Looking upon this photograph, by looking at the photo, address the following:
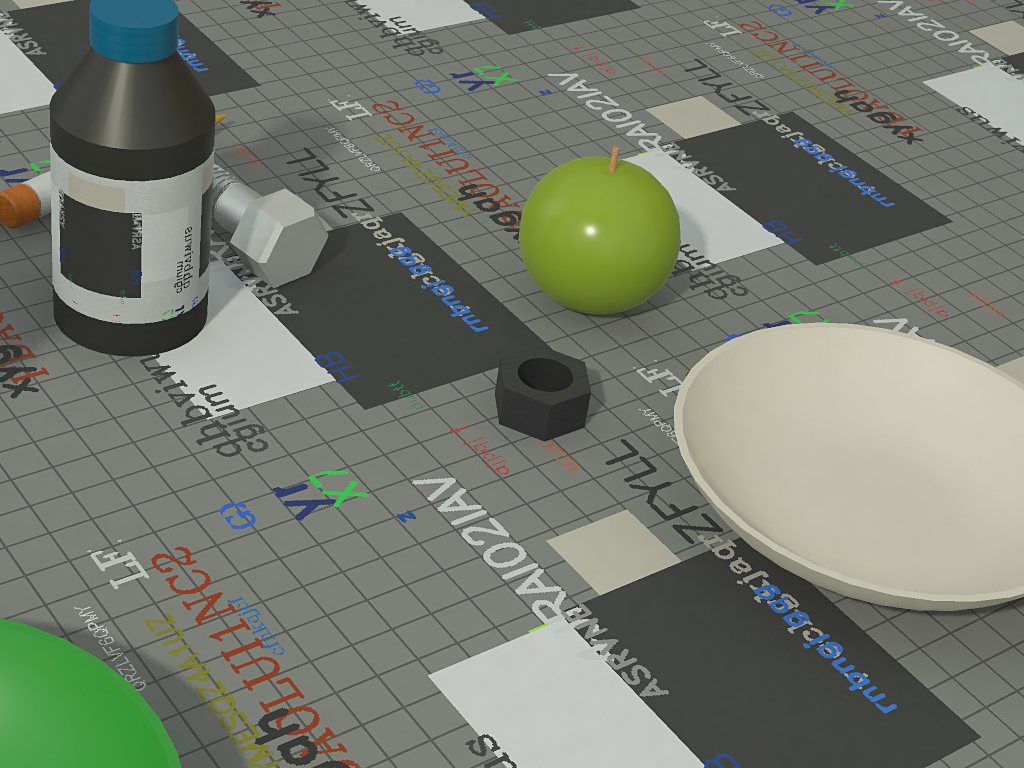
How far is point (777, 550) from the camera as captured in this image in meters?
0.608

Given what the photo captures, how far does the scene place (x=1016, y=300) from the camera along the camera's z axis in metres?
0.811

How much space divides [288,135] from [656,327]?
200 mm

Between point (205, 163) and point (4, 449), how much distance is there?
122 millimetres

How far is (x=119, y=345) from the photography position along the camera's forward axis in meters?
0.694

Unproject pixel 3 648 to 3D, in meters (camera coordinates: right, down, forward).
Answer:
(-0.144, 0.075, 0.533)

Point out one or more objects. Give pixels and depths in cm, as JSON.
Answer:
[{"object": "nut", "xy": [542, 393], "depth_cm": 68.4}, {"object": "bowl", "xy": [863, 461], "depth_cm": 69.8}]

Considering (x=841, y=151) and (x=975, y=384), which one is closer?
(x=975, y=384)

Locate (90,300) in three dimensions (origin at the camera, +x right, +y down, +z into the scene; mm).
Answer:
(-153, -30, 685)

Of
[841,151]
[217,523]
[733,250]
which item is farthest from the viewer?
[841,151]

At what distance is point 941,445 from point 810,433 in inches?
1.95

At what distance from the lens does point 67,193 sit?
0.664 metres

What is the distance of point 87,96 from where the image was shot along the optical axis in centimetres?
64.6

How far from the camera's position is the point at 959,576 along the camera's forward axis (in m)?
0.652

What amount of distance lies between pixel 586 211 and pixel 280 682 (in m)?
0.236

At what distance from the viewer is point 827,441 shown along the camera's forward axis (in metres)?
0.705

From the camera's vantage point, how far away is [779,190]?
860 millimetres

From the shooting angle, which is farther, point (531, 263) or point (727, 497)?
point (531, 263)
